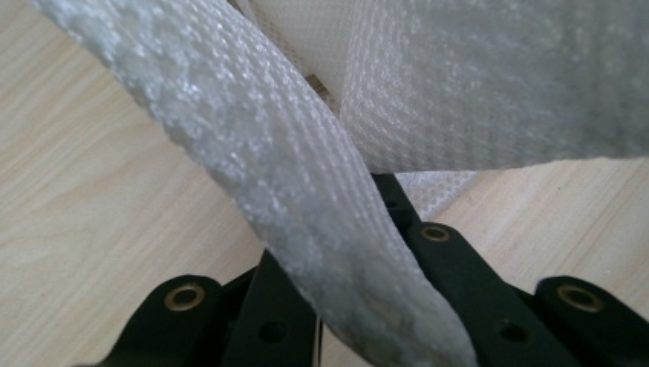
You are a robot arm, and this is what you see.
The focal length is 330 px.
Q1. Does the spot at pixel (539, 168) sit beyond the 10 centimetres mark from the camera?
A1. yes

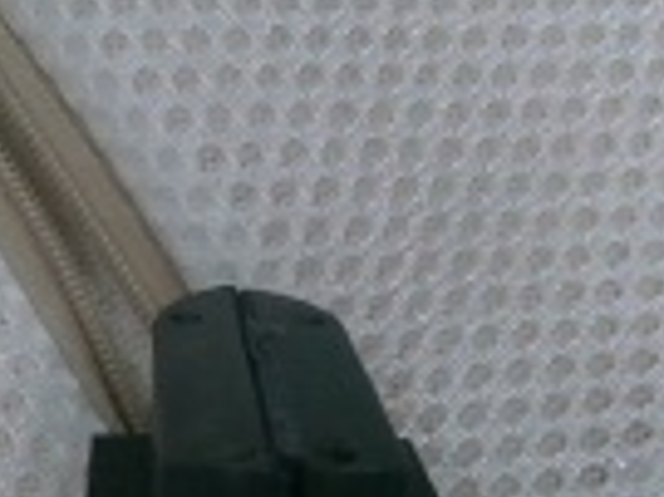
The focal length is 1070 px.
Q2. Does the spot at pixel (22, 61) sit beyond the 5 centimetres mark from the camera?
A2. yes

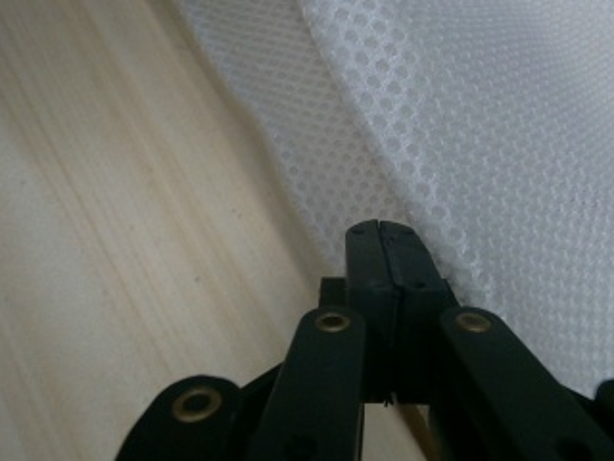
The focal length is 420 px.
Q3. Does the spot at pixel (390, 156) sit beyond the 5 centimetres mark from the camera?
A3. yes

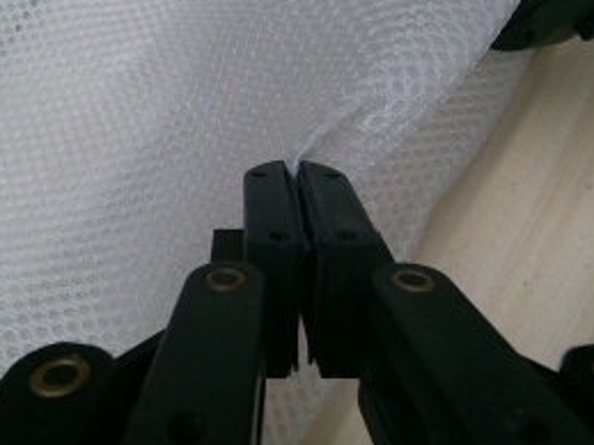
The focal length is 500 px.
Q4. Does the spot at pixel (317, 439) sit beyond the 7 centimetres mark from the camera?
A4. yes

